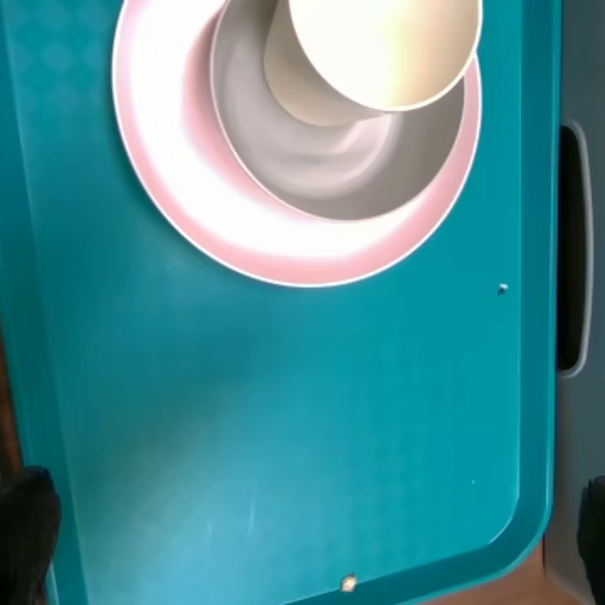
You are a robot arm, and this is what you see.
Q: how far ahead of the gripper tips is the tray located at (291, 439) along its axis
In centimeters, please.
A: 17 centimeters along the approach axis.
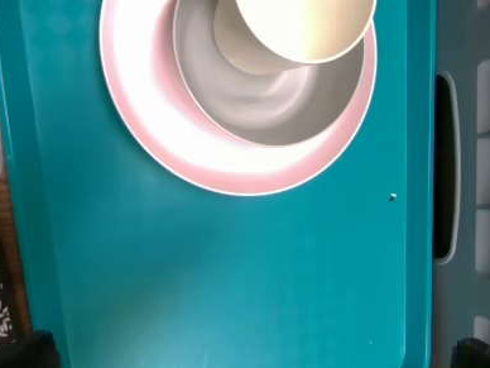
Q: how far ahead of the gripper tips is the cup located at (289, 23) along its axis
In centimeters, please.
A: 14 centimeters along the approach axis.
